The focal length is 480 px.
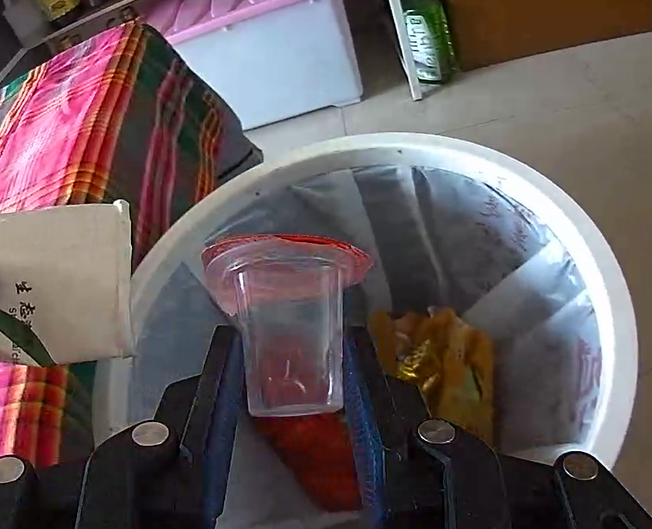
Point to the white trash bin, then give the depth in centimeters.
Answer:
[613, 290], 17.1 centimeters

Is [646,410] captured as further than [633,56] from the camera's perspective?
No

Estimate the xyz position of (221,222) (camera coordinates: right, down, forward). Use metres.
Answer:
(-0.060, -0.024, 0.273)

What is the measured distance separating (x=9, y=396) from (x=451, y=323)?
0.241m

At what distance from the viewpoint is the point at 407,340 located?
0.321 meters

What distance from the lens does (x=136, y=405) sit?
0.215 meters

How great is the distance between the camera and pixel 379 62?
115.9 cm

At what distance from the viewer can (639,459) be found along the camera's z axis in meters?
0.500

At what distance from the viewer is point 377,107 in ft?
3.497

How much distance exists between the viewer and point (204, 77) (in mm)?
990

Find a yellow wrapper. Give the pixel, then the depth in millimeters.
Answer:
[446, 362], 285 millimeters

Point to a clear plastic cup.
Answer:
[285,322]

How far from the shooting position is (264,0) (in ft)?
2.855

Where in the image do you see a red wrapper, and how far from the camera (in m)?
[321,455], 0.280 m

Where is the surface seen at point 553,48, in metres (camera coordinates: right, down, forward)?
(0.580, -0.521, 1.015)

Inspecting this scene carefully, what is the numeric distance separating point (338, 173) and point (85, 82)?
252 millimetres

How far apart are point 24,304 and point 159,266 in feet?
0.430

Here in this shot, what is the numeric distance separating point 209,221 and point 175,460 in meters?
0.205

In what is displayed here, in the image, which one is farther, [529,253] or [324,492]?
[324,492]

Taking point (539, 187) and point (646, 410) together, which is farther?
point (646, 410)

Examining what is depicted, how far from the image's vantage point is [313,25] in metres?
0.905
